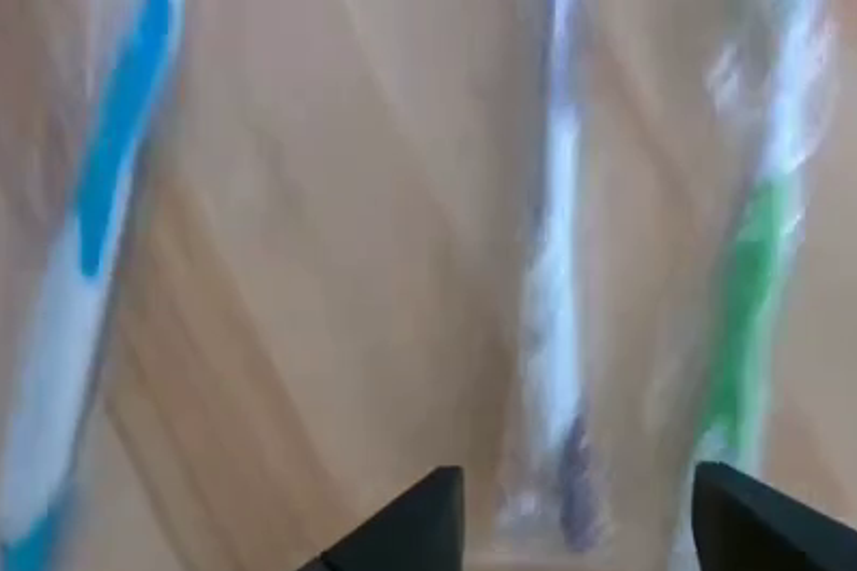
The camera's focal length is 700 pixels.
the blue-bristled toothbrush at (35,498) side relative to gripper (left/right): Left
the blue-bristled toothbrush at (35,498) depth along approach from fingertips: 2 cm
